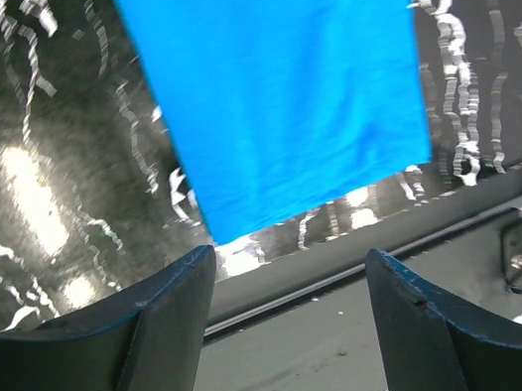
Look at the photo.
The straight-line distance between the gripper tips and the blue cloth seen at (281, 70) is 15.0 cm.
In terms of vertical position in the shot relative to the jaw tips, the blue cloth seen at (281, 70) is further up.
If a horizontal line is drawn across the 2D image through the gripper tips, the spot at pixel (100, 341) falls below it.
